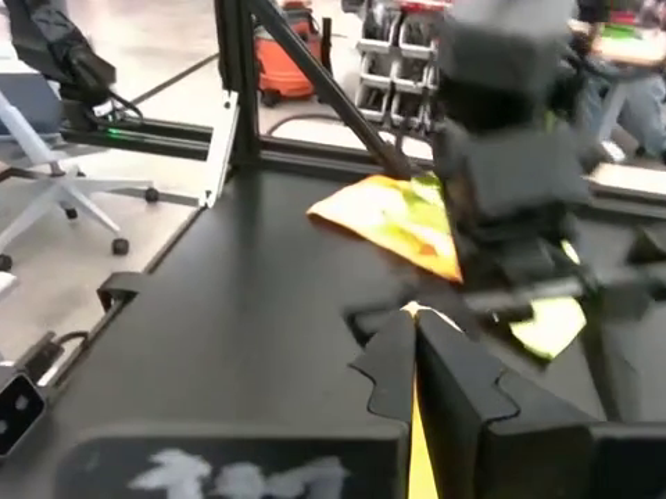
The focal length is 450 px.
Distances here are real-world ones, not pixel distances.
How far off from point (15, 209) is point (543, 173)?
2189 millimetres

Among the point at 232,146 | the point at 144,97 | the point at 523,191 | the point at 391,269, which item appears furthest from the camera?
the point at 144,97

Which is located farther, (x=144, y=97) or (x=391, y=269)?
(x=144, y=97)

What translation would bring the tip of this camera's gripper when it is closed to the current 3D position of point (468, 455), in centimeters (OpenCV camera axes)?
(0.0, 1.1, -4.4)

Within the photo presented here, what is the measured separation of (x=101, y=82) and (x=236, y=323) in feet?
1.426

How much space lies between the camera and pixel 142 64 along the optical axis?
3315 millimetres

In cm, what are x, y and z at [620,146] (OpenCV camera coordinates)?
(179.4, -64.5, 265.5)

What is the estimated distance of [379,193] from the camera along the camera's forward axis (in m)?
0.560

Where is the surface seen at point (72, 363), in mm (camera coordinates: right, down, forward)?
(-205, 91, 370)

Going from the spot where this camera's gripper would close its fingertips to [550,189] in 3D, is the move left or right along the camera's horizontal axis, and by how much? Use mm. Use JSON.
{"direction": "right", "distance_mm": 76}

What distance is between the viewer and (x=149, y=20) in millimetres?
4255

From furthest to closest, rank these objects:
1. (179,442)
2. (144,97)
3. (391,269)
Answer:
1. (144,97)
2. (391,269)
3. (179,442)

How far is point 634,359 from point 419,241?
0.770 ft

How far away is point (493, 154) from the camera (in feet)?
0.659

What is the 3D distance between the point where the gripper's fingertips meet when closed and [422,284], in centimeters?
36.0

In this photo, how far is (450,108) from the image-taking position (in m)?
0.243

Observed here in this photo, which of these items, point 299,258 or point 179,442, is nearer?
point 179,442

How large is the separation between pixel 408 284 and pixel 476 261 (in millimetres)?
231

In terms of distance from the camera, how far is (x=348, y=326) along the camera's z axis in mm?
412

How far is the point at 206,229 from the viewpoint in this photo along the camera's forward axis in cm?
52.2

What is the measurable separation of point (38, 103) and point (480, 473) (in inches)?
70.60

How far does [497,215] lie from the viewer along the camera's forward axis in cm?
20.4

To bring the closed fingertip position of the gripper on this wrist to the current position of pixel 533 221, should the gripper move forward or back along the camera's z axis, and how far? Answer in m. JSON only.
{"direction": "forward", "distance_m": 0.104}

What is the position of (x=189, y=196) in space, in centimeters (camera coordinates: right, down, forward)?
(-62.9, -23.6, 204.2)

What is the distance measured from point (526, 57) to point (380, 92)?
196.7 centimetres

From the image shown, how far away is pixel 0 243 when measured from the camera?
1.636 meters
